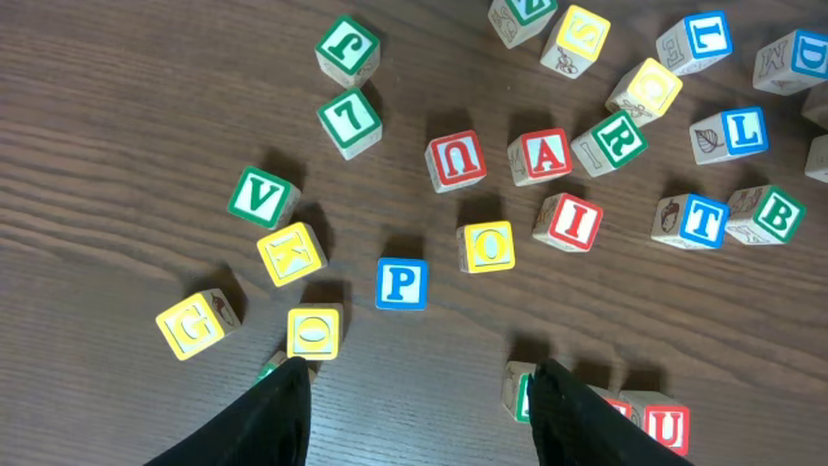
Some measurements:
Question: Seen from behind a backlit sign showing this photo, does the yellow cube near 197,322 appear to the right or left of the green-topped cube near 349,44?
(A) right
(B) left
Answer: (A) right

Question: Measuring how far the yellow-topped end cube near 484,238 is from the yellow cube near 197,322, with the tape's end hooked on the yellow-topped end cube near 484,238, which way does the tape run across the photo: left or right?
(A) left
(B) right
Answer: (A) left

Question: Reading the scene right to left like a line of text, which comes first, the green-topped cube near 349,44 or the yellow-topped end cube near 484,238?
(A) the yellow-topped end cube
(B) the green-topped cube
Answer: (A) the yellow-topped end cube

